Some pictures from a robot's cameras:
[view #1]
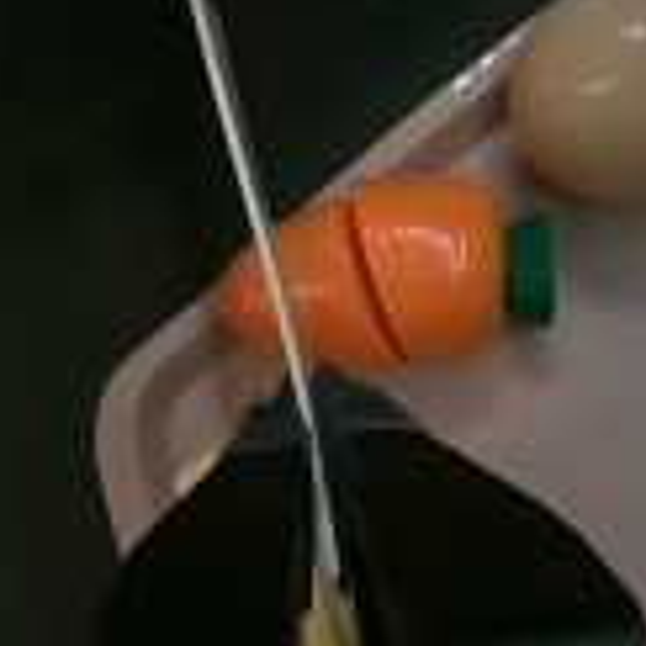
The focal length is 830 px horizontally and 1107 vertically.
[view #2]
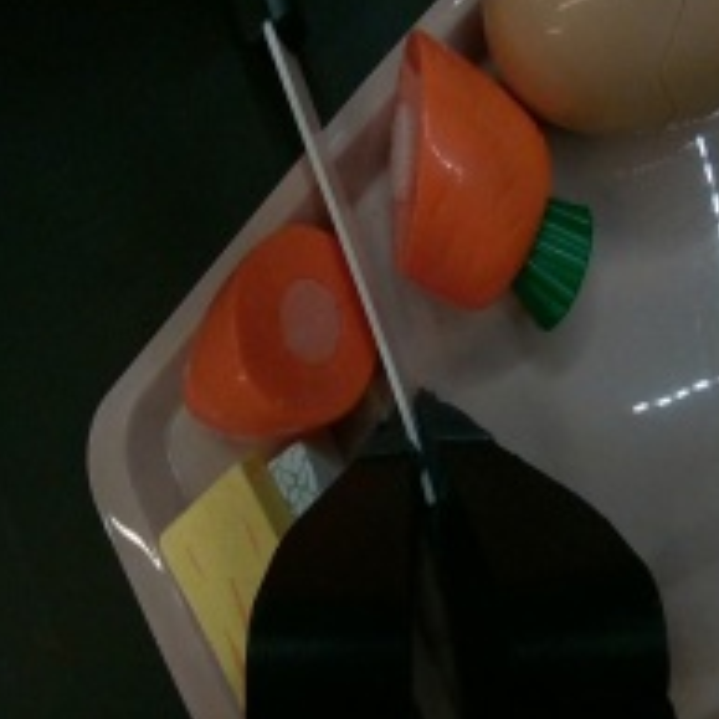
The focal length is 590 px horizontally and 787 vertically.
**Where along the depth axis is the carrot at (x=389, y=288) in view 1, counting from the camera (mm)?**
219 millimeters

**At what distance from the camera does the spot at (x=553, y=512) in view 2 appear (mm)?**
87 millimeters

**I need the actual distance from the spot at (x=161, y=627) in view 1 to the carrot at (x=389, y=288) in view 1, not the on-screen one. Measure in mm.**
151 millimeters

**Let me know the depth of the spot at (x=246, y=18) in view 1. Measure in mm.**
273 millimeters

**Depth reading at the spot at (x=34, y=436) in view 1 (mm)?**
269 millimeters

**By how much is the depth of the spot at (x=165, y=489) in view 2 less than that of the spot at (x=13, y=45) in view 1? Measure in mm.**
121 millimeters

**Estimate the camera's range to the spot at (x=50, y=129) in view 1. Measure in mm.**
284 millimeters

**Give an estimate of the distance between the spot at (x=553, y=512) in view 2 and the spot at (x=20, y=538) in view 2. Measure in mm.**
174 millimeters

